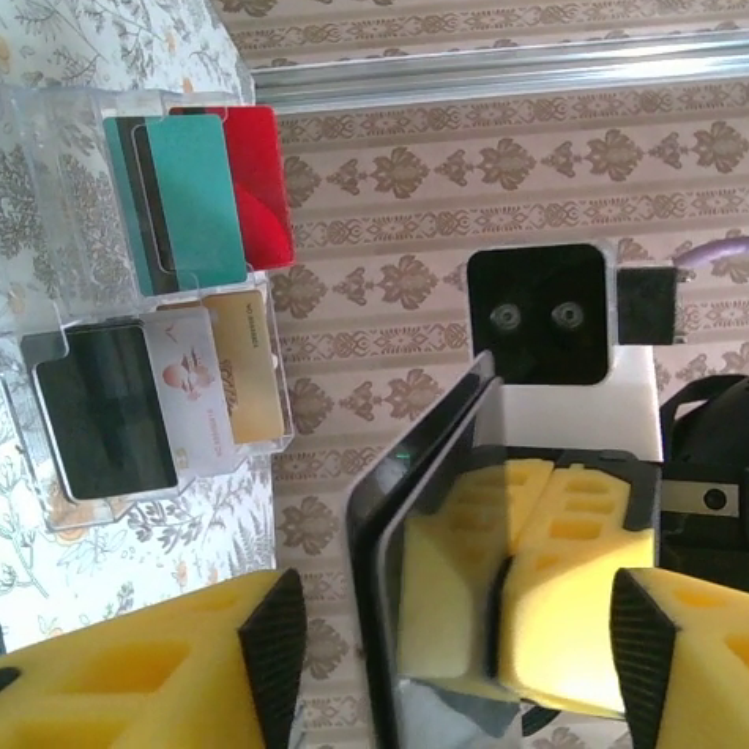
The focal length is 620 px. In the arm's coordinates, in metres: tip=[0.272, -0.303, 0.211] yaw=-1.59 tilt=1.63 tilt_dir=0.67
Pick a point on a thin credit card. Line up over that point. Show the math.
Thin credit card: pixel (249, 134)
Where the gripper would land: (458, 596)
Offset right in the image ≈ -0.223 m
Offset up in the image ≈ 0.184 m
Image right, in the arm's axes = (cos(yaw), sin(yaw)) = (cos(-1.59), sin(-1.59)) = (-0.019, -1.000)
Image up, in the arm's axes = (-sin(yaw), cos(yaw)) = (1.000, -0.019)
Move = offset right · image right + offset up · image up = -0.223 · (-0.019, -1.000) + 0.184 · (1.000, -0.019) = (0.188, 0.220) m
New position = tip + move = (0.272, -0.303) + (0.188, 0.220) = (0.460, -0.083) m
Length of the move = √(0.188² + 0.220²) = 0.289 m
Already lined up (within 0.02 m)? 0.289 ≥ 0.02, so no
